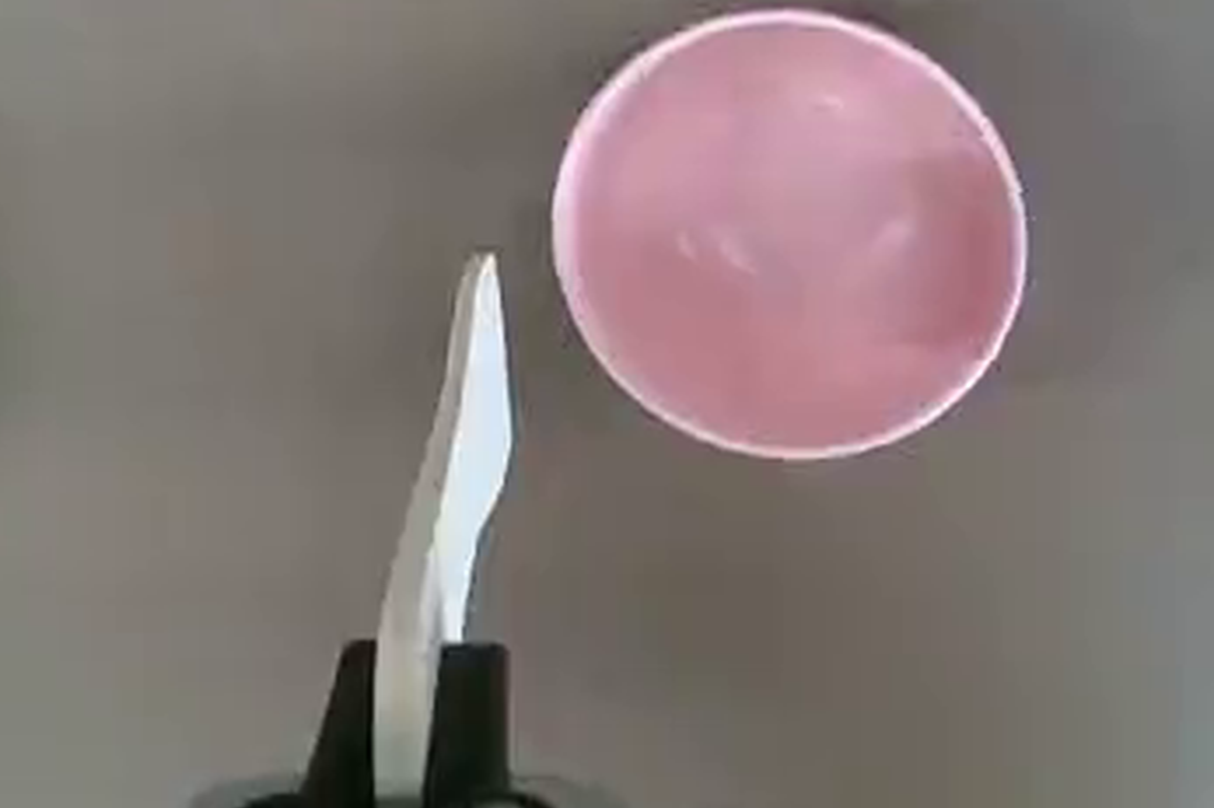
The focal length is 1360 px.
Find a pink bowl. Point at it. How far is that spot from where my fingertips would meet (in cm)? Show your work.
Where the fingertips would meet: pixel (434, 700), depth ~ 15.6 cm
Pink bowl: pixel (788, 204), depth ~ 38.7 cm
Forward = object depth - fingertip depth = 38.7 - 15.6 = 23.1 cm
Right of the fingertips ~ 8.9 cm
Down from the fingertips ~ -6.1 cm
Total distance = sqrt(forward**2 + right**2 + down**2) = sqrt(23.1**2 + 8.9**2 + (-6.1)**2) = 25.5 cm
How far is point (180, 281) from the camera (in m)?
0.482
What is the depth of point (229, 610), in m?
0.520
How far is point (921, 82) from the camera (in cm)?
33.1
